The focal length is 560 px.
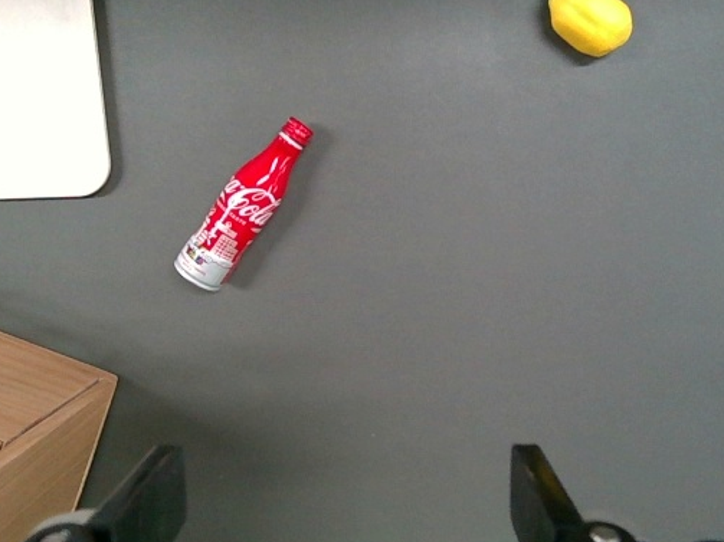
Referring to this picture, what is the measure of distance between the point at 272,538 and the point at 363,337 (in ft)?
0.869

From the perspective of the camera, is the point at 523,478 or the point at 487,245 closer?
the point at 523,478

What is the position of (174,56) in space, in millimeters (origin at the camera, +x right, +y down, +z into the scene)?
(-188, -215, 556)

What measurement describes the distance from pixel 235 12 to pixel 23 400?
418mm

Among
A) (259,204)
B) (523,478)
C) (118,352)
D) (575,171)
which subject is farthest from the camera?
(118,352)

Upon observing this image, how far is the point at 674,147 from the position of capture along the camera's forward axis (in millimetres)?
561

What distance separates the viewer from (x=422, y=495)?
2.075 ft

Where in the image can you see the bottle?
(242, 207)

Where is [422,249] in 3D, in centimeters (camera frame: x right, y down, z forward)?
(6.4, -2.3, 58.4)

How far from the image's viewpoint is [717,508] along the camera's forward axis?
63.0 centimetres

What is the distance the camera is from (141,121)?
1.864 ft

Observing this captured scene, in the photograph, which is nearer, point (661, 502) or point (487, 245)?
point (487, 245)

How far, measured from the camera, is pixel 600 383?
606 mm

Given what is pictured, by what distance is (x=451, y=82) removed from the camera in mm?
555

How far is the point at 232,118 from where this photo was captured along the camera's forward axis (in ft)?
1.857

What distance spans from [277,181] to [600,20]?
0.337m

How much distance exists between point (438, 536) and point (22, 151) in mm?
619

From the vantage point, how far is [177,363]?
2.007 feet
